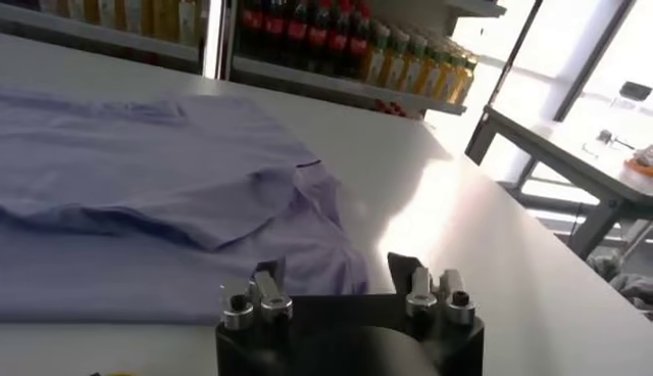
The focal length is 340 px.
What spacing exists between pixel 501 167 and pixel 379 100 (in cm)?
148.9

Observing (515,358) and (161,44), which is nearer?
(515,358)

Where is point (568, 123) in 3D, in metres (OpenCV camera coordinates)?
(1.643, -0.456, 2.278)

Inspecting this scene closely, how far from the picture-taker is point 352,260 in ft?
0.881

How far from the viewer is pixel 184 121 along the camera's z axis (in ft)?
1.386

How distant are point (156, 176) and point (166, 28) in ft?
3.000

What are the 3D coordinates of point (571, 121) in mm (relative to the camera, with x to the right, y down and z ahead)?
(1655, -467, 2266)

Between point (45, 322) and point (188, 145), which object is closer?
point (45, 322)

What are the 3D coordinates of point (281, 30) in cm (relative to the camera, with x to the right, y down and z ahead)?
(-15.8, -51.2, 107.1)

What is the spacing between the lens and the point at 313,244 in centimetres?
27.5

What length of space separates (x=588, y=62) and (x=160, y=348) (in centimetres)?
267.3

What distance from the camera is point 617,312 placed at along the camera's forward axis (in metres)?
0.327

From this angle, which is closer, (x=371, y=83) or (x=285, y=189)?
(x=285, y=189)

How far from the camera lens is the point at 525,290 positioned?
319mm

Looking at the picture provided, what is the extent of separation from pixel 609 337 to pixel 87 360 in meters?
0.394

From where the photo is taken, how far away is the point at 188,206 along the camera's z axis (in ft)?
0.884

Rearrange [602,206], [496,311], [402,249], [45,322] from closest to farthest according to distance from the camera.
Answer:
1. [45,322]
2. [496,311]
3. [402,249]
4. [602,206]

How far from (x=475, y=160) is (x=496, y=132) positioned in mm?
133

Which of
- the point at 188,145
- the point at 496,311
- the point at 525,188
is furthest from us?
the point at 525,188

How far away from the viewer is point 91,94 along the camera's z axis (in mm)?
421

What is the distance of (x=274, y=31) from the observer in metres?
1.065

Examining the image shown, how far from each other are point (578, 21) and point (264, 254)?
2.452 m

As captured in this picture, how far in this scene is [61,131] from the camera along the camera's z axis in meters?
0.331
